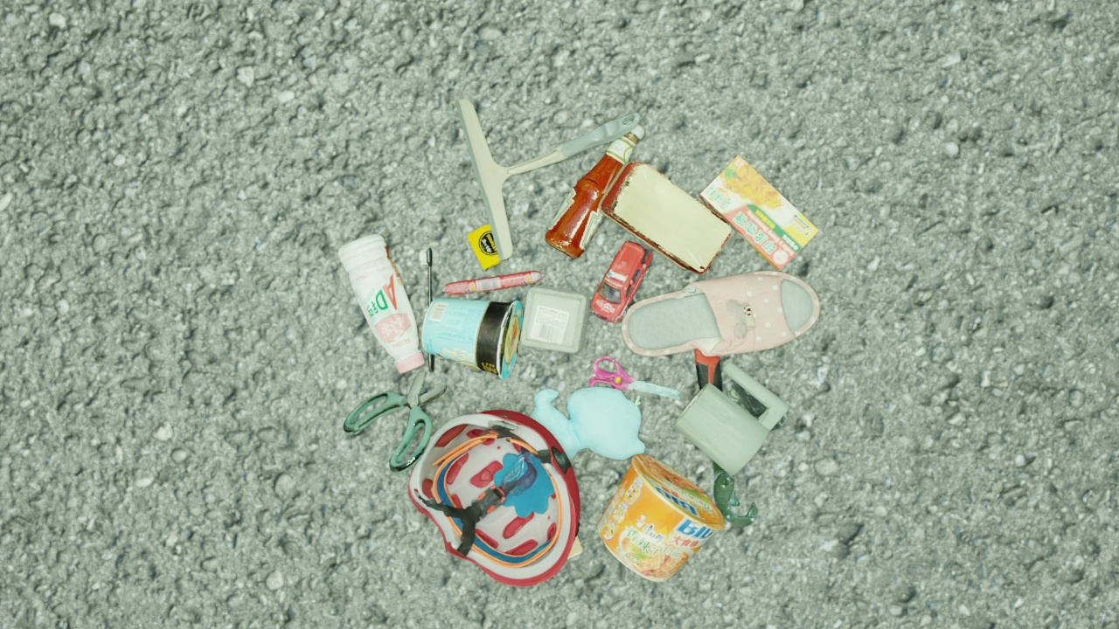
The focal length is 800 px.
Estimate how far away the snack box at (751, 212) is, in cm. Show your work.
Edges: (718, 174), (799, 252)
Actual size across the line of sight: about 15.7 cm
Apparent size = sqrt((799 - 718)^2 + (252 - 174)^2) = 112 px
Depth = focal length * actual size / apparent size = 800 * 15.7 / 112 = 112.1 cm
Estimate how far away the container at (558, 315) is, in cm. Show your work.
Edges: (523, 314), (585, 324)
Actual size across the line of sight: about 8.6 cm
Apparent size = sqrt((585 - 523)^2 + (324 - 314)^2) = 63 px
Depth = focal length * actual size / apparent size = 800 * 8.6 / 63 = 109.2 cm
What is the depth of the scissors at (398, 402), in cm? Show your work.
Edges: (343, 427), (446, 387)
Actual size across the line of sight: about 15.3 cm
Apparent size = sqrt((446 - 343)^2 + (427 - 387)^2) = 110 px
Depth = focal length * actual size / apparent size = 800 * 15.3 / 110 = 111.3 cm
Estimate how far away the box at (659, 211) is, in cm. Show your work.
Edges: (615, 180), (718, 253)
Actual size across the line of sight: about 17.0 cm
Apparent size = sqrt((718 - 615)^2 + (253 - 180)^2) = 126 px
Depth = focal length * actual size / apparent size = 800 * 17.0 / 126 = 107.9 cm
